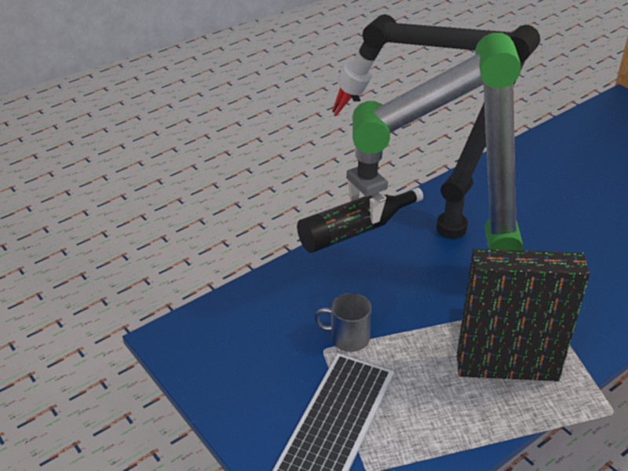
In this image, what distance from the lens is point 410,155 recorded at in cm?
376.6

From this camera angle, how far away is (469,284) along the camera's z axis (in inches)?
62.57

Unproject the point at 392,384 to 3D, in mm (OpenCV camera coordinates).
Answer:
(165, 312, 1695)

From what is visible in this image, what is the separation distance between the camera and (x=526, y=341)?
162.4 centimetres

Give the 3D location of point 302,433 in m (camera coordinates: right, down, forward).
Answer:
(-0.022, 0.388, 1.583)

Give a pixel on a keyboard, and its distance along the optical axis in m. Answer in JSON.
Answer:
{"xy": [337, 418], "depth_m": 1.610}

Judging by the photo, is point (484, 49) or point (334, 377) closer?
point (484, 49)

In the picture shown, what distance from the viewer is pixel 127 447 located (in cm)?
255.2

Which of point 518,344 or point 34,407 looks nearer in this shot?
point 518,344

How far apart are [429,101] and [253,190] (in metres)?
2.066

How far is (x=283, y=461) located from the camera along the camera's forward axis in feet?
5.049

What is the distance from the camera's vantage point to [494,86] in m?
1.527

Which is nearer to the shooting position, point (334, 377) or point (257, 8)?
point (334, 377)

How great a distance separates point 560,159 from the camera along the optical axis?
2.309 m

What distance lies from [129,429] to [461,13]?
11.054ft

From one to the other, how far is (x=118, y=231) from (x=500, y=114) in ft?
7.051

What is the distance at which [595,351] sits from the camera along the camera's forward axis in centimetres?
175.8

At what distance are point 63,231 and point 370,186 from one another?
2047mm

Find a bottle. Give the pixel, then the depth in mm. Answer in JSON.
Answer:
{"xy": [348, 220], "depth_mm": 1729}
